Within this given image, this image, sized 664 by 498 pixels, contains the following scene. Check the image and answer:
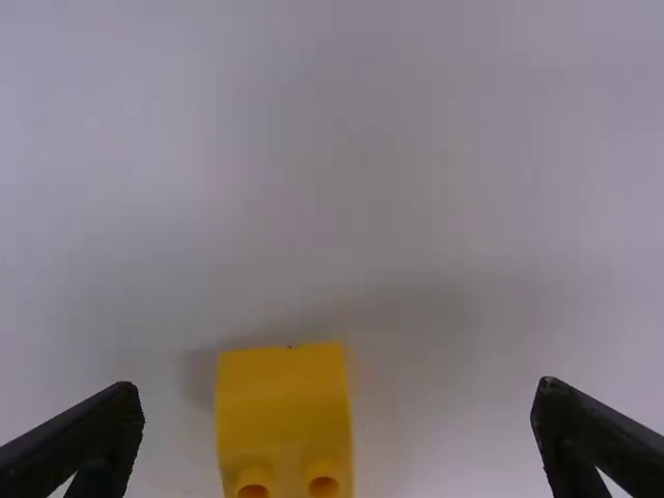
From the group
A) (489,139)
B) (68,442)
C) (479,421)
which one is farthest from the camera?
(479,421)

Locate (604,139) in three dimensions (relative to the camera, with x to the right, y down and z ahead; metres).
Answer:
(0.064, -0.027, 0.095)

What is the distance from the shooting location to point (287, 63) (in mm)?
83

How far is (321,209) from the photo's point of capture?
3.71 inches

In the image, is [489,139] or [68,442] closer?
[68,442]

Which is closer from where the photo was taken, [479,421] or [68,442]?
[68,442]

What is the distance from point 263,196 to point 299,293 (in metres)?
0.03

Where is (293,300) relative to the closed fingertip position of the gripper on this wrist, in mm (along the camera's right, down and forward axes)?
(-11, -23, 7)

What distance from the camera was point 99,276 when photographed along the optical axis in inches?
3.78

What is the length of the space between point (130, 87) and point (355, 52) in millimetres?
47

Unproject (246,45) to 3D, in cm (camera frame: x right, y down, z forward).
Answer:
(-1.8, -4.2, 8.1)

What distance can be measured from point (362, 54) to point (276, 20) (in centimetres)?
1.9

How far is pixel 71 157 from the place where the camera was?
0.284 feet

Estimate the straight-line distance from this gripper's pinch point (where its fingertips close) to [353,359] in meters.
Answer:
0.02

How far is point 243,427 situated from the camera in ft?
0.30

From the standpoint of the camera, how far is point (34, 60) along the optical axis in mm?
79

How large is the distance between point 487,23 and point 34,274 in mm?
115

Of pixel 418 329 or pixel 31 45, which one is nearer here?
pixel 31 45

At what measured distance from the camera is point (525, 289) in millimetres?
107

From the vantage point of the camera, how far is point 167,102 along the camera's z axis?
84 mm

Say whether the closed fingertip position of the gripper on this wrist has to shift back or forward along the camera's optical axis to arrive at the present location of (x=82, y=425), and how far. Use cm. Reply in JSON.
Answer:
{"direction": "back", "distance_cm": 2.1}

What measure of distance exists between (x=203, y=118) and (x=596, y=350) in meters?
0.12

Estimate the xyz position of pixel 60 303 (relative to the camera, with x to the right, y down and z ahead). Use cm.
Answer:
(-6.5, 1.2, 9.7)

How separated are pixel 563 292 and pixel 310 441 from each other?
76mm

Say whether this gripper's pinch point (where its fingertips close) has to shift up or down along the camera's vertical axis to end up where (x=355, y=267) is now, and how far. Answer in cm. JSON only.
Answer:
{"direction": "up", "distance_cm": 3.2}

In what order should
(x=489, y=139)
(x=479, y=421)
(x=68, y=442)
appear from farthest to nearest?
(x=479, y=421)
(x=489, y=139)
(x=68, y=442)

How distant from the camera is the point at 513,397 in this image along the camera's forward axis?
119 millimetres
